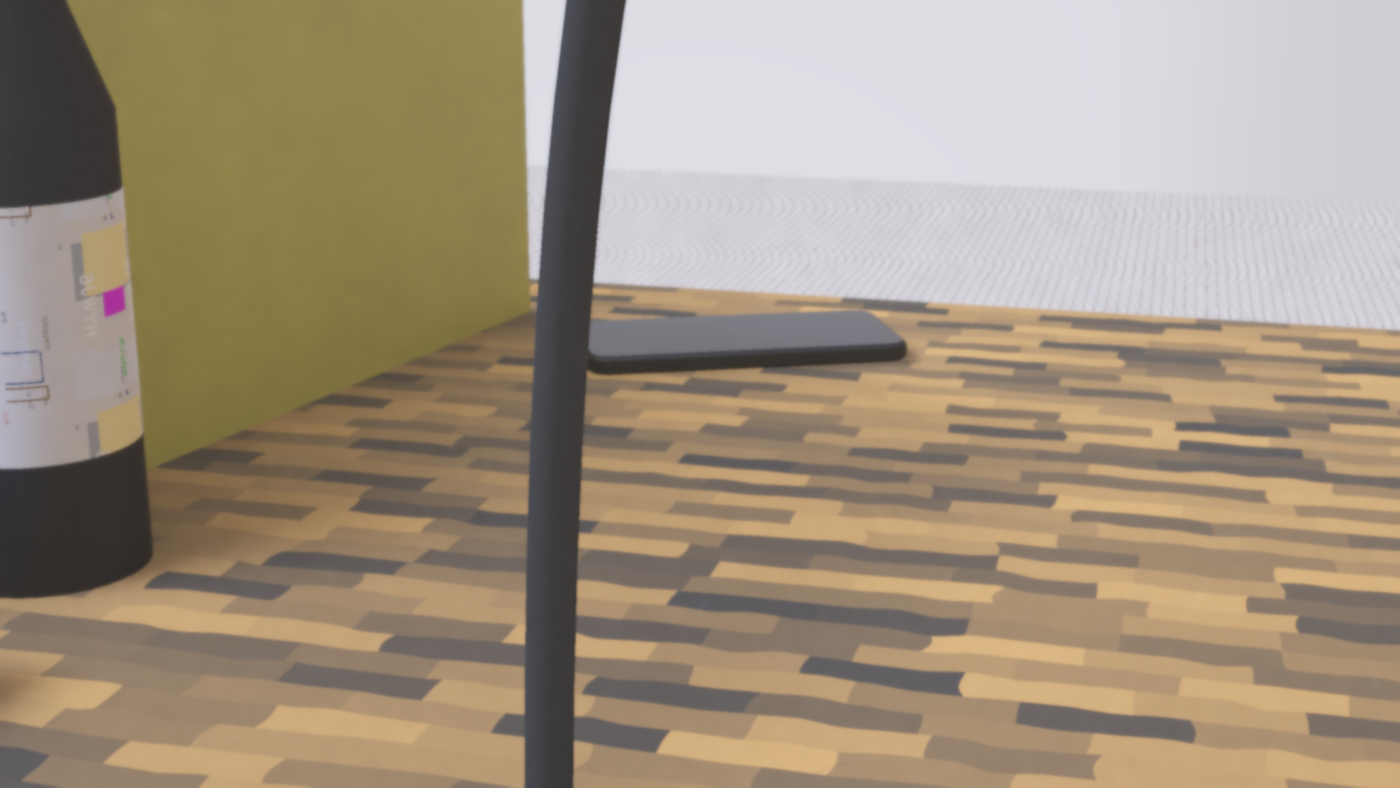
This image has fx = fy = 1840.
- depth to the spot at (473, 58) (centimetres): 81.5
- farthest of the spot at (375, 447) and the phone at (740, 342): phone at (740, 342)
- less depth (the spot at (25, 464) vs the spot at (590, 136)): spot at (590, 136)
